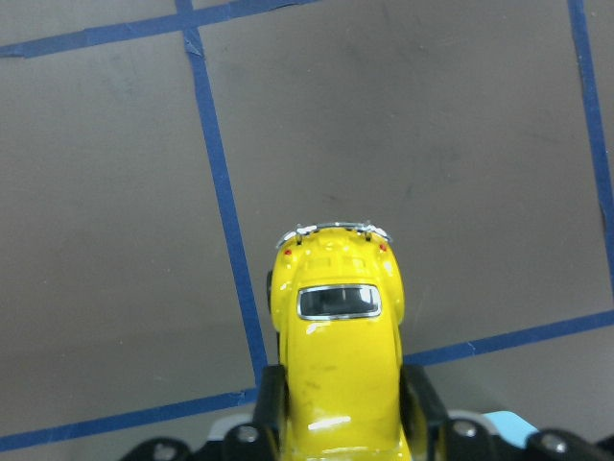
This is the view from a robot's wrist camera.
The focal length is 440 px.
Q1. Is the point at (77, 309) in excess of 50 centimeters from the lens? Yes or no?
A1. no

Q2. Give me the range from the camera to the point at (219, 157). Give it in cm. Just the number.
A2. 28.3

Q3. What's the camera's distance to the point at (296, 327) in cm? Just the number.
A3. 13.5

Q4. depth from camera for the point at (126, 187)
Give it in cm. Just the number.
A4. 28.2

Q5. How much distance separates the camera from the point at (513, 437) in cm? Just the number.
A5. 28.5

